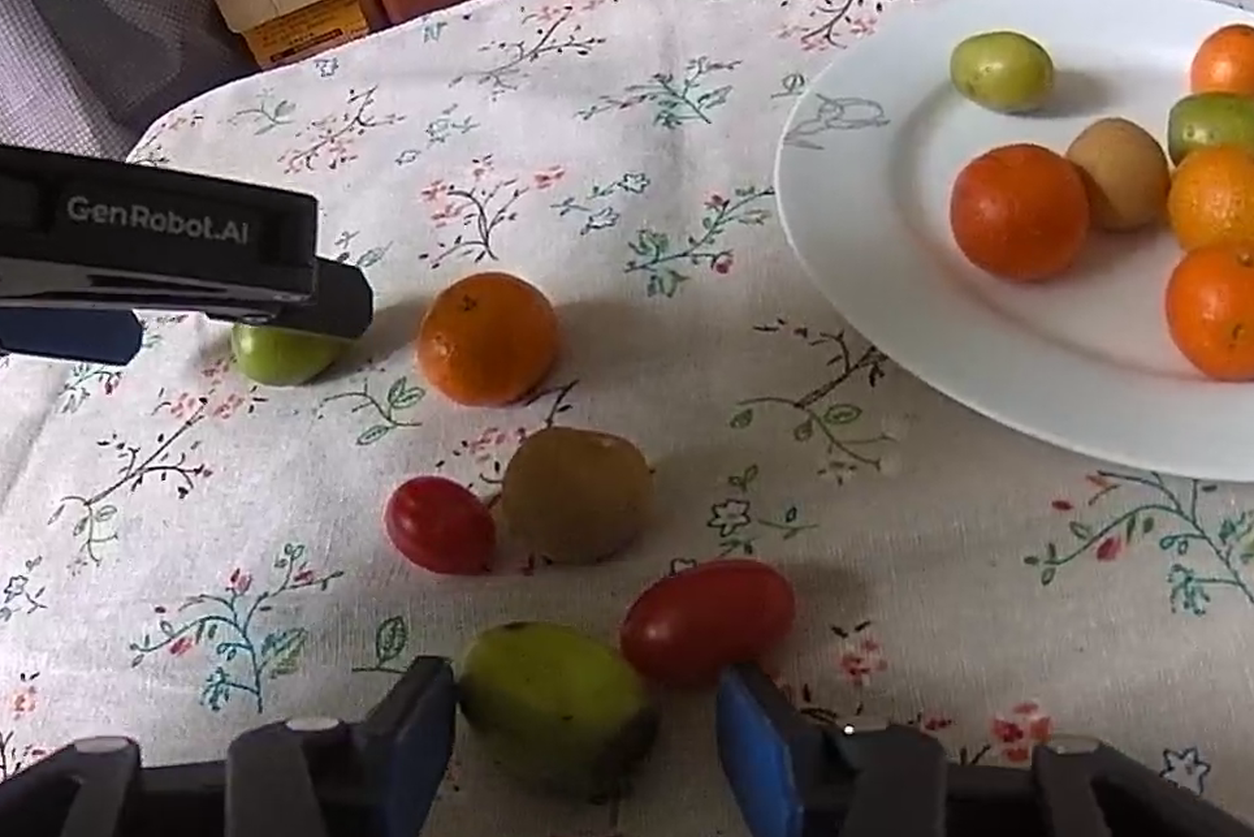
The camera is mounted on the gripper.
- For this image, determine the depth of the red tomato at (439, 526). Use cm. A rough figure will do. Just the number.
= 20
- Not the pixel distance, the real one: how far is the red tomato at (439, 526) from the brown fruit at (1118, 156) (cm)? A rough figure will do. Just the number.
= 18
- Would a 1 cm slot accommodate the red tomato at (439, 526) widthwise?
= No.
